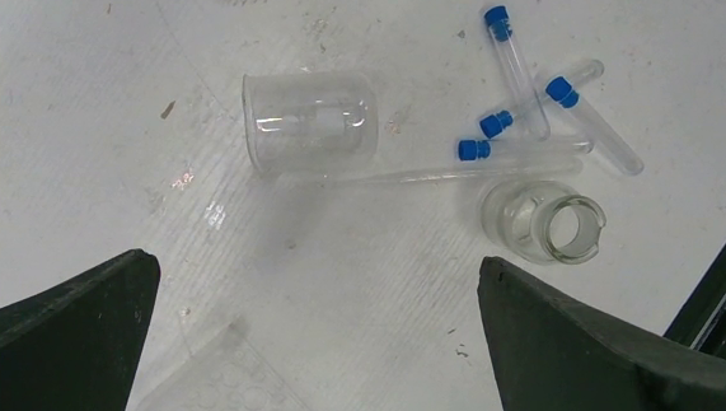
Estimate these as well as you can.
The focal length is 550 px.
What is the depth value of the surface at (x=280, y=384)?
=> 34.6 cm
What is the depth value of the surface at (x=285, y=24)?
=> 33.0 cm
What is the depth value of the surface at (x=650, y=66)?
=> 35.7 cm
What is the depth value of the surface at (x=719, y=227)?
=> 37.0 cm
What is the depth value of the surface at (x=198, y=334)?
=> 33.9 cm
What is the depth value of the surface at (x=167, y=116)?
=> 32.7 cm
